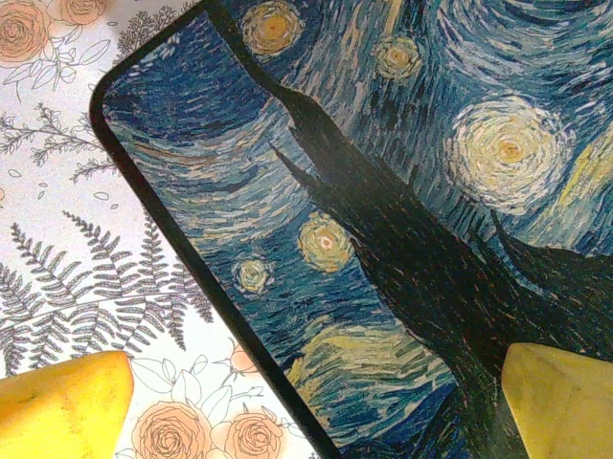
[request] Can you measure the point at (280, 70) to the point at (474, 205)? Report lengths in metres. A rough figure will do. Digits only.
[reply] 0.06
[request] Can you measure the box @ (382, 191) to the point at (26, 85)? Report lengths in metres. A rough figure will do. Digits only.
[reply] 0.22
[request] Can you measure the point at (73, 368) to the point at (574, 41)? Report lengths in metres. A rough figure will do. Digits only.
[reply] 0.15
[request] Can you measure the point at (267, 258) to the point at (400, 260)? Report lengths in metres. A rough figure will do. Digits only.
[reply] 0.04
